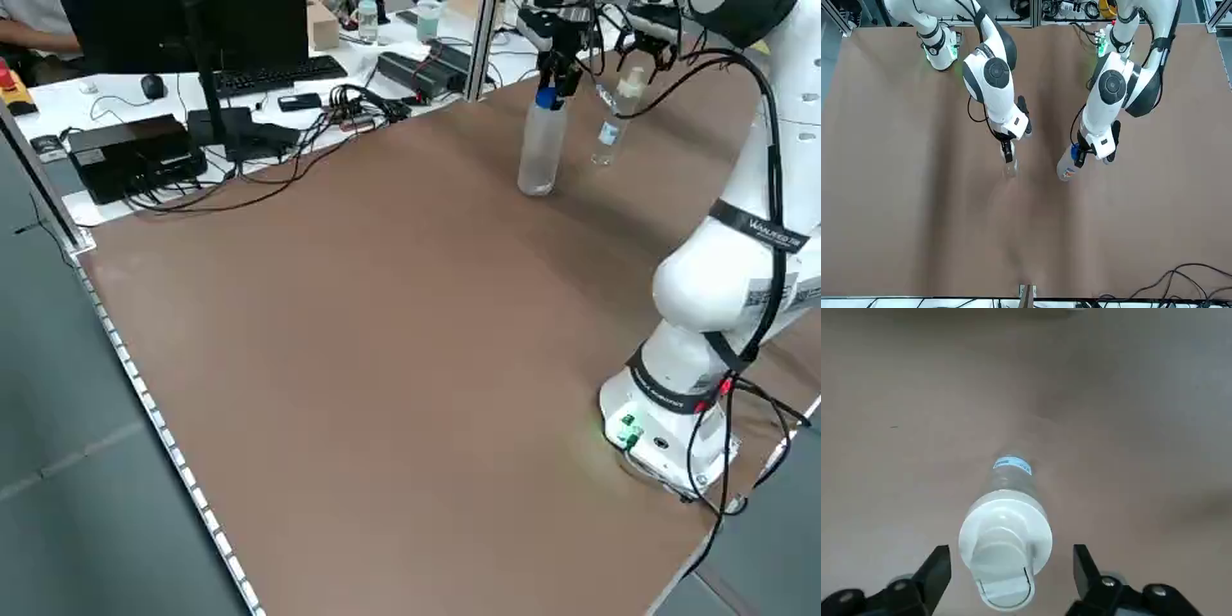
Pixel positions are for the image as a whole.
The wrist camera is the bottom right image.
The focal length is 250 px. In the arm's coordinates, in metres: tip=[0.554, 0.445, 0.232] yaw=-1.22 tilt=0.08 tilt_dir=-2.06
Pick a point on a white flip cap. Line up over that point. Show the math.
White flip cap: pixel (1006, 544)
Where the gripper would land: (1013, 550)
Error right in the image ≈ -0.003 m
Error up in the image ≈ 0.021 m
Image right, in the arm's axes = (cos(yaw), sin(yaw)) = (cos(-1.22), sin(-1.22)) = (0.344, -0.939)
Image up, in the arm's axes = (-sin(yaw), cos(yaw)) = (0.939, 0.344)
Move = error right * image right + error up * image up = -0.003 * (0.344, -0.939) + 0.021 * (0.939, 0.344) = (0.019, 0.010) m
New position = tip + move = (0.554, 0.445) + (0.019, 0.010) = (0.573, 0.455) m
Length of the move = sqrt(0.019^2 + 0.010^2) = 0.021 m
Lined up before the move (within 0.02 m)? 0.021 >= 0.02, so no
